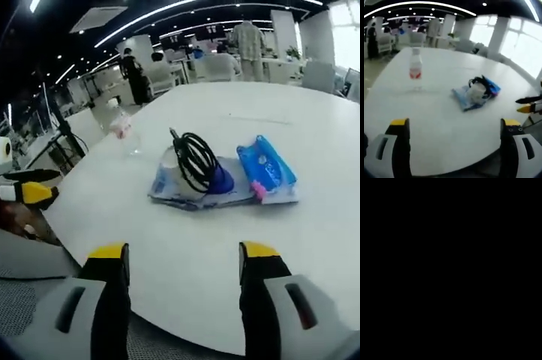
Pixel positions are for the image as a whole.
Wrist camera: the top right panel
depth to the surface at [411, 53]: 0.644 meters
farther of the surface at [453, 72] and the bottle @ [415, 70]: The surface at [453, 72]
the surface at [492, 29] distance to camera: 2.333 meters
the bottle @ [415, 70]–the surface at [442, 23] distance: 5.598 meters
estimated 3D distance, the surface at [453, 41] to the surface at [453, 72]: 2.758 meters
